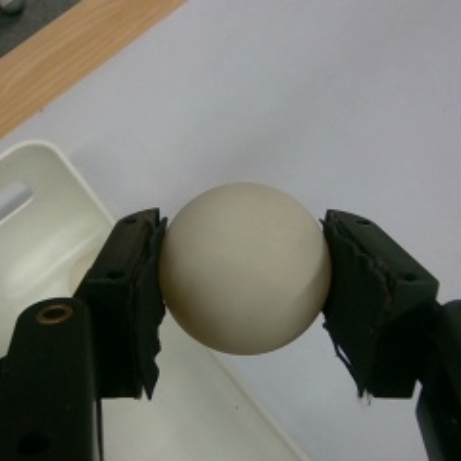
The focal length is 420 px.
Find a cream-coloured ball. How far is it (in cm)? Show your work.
Location: (244, 262)
Edge pixels: (160, 268), (329, 268)
Apparent span = 329 - 160 = 169 px
True span ~ 3.8 cm
Depth = focal length * true span / apparent span = 420 * 3.8 / 169 = 9.4 cm
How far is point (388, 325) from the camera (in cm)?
7.4
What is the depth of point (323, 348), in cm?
26.4
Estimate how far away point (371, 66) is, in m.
0.33
